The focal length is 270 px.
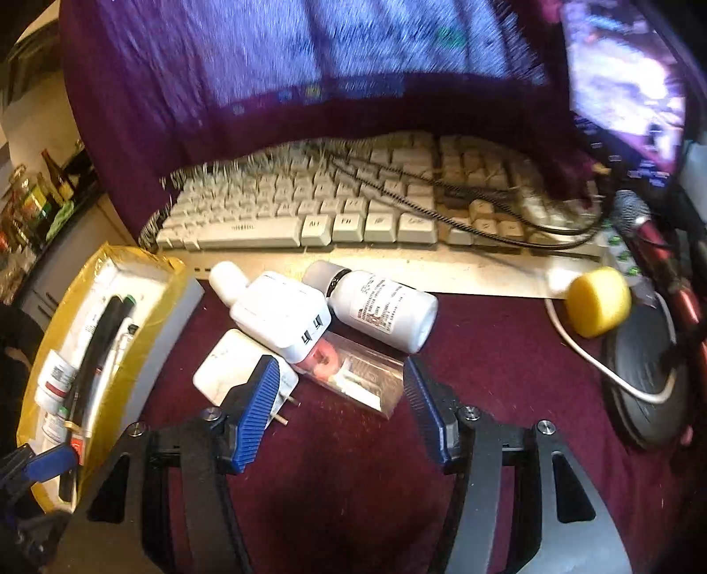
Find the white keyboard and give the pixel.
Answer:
[309,220]

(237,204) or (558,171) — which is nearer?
(558,171)

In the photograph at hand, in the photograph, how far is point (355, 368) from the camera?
141mm

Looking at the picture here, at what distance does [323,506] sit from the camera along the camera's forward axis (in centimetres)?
10.5

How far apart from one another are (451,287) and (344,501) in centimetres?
14.2

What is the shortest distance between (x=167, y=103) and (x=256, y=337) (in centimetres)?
26.8

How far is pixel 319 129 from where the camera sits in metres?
0.218

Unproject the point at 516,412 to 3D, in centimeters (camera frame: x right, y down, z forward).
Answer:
(9.4, 6.5, 11.1)

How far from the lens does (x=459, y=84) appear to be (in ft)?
0.491

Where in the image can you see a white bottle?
[385, 309]

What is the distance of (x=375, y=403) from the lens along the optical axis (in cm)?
13.1

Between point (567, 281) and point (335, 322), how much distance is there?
166mm

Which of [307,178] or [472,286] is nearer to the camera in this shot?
[472,286]

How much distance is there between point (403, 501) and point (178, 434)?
10.6 cm

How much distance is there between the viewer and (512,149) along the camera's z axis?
0.176 m

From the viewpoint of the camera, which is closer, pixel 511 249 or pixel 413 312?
pixel 413 312

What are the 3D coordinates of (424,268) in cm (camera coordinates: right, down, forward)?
(5.7, -1.4, 17.7)

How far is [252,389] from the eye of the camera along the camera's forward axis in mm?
89

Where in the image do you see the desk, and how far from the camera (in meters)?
[508, 353], 0.132 meters

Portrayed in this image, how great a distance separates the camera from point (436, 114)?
0.184 meters

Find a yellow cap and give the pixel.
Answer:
(597,302)

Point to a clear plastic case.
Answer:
[358, 375]
